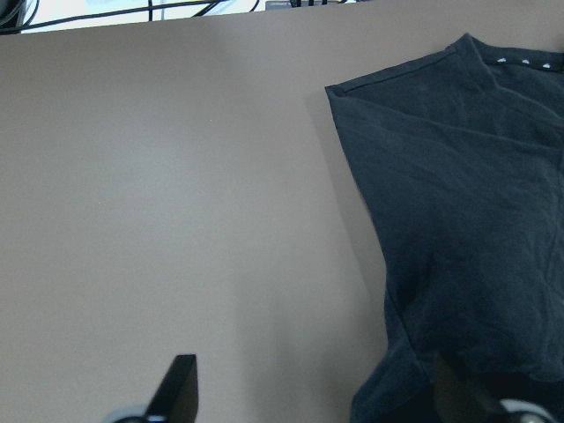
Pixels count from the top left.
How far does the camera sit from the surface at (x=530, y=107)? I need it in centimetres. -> It's about 35.7 cm away.
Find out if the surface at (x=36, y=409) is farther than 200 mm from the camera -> yes
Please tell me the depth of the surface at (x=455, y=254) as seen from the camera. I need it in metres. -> I'd estimate 0.286 m.
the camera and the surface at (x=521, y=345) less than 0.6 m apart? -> yes
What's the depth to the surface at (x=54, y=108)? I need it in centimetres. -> Roughly 35.9 cm.
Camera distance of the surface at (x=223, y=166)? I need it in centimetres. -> Around 32.6 cm.
